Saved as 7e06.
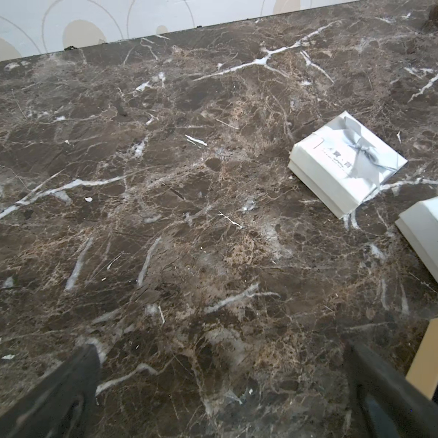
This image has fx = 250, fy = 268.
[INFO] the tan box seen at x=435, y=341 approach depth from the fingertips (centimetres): 6
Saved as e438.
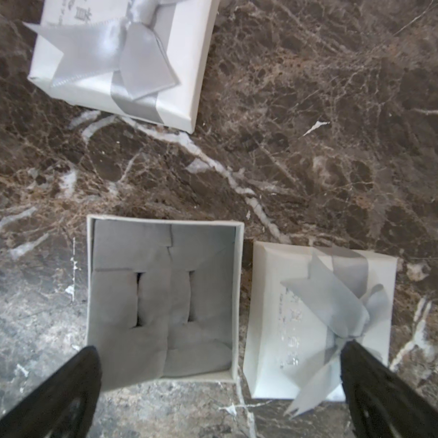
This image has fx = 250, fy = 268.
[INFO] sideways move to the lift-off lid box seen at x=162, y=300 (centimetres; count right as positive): -3
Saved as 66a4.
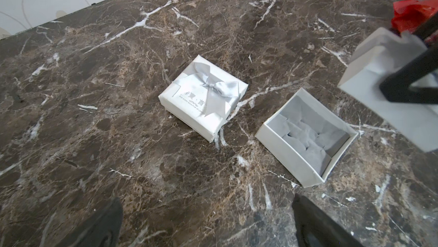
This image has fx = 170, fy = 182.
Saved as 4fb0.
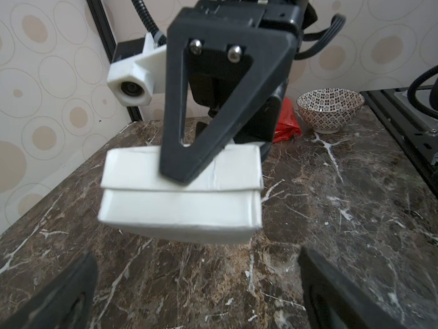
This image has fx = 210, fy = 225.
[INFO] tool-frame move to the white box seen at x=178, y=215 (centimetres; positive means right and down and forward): (-1, -2, 1)
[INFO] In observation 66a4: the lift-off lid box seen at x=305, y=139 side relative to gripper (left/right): right
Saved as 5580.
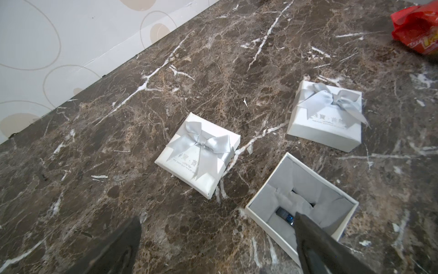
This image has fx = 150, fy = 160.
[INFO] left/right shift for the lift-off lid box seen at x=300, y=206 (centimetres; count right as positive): 8
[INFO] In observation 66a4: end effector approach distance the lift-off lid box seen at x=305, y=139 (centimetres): 9
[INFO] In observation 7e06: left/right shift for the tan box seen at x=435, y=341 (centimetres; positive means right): 16
